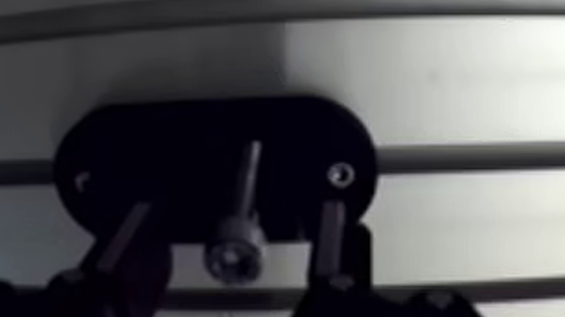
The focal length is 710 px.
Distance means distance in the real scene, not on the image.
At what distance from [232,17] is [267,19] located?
0.011 meters

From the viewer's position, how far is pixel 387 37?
20.7cm

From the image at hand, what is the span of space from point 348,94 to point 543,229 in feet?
0.262

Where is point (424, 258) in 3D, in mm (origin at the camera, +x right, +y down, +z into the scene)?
(47, 34, 232)

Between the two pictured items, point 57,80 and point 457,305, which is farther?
point 57,80

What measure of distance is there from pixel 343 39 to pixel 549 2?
0.065 m

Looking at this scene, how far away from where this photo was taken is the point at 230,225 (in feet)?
0.580

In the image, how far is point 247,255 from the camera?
0.177 m

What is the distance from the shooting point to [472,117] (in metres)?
0.212

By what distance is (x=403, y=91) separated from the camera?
0.696 feet

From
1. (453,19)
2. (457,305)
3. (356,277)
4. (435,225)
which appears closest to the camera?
(457,305)

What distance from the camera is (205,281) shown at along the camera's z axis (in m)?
0.242

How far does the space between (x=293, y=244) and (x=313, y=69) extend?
0.054 metres

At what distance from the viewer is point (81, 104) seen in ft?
0.736

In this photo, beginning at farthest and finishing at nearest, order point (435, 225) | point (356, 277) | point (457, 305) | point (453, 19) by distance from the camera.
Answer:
1. point (435, 225)
2. point (453, 19)
3. point (356, 277)
4. point (457, 305)

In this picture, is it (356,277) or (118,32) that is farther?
(118,32)

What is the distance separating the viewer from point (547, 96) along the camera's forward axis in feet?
0.681

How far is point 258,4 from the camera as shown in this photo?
0.212m

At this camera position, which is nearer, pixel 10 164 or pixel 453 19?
pixel 453 19

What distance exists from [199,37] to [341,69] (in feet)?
0.145

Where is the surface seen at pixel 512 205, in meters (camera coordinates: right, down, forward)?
(0.075, 0.015, 0.222)

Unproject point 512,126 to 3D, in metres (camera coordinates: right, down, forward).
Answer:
(0.071, -0.010, 0.212)

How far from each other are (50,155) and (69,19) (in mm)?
46
